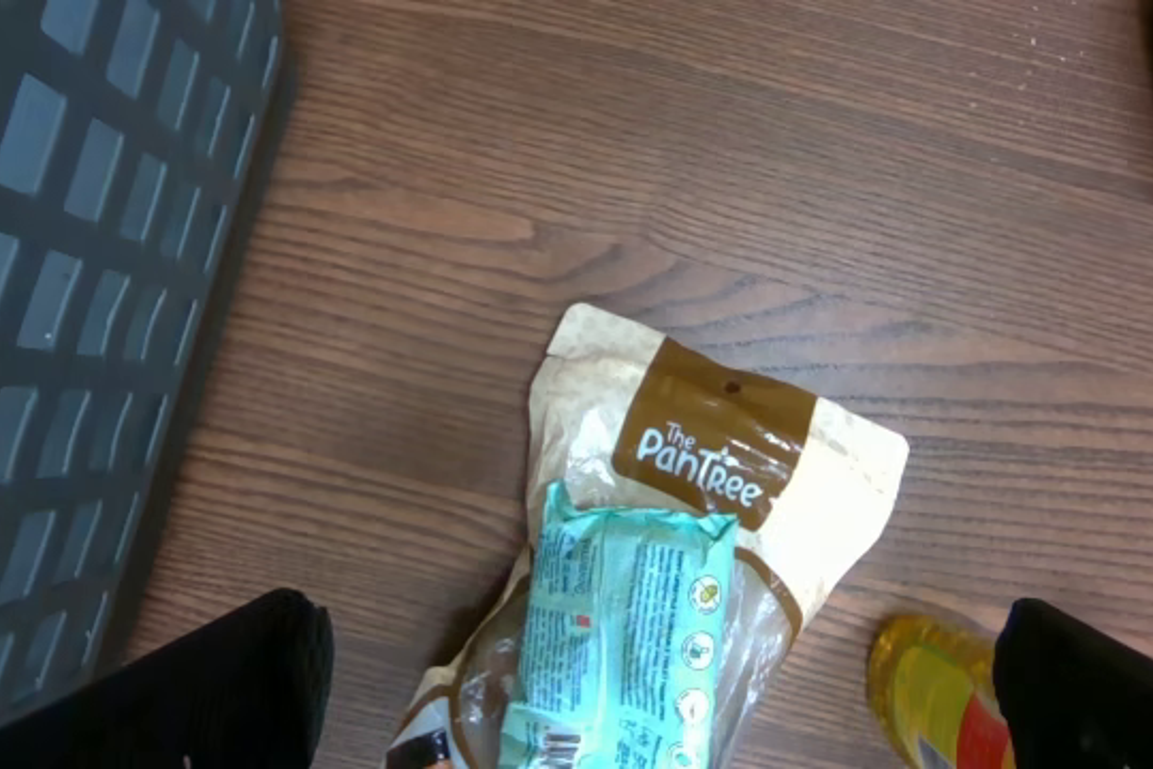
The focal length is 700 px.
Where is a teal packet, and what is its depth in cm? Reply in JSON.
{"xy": [613, 697], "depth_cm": 24.5}
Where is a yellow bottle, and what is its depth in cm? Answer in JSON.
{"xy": [932, 693], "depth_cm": 25.3}
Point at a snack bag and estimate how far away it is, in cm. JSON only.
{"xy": [665, 430], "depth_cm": 27.1}
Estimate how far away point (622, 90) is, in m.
0.316
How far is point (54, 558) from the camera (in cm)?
20.6
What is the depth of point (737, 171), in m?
0.317
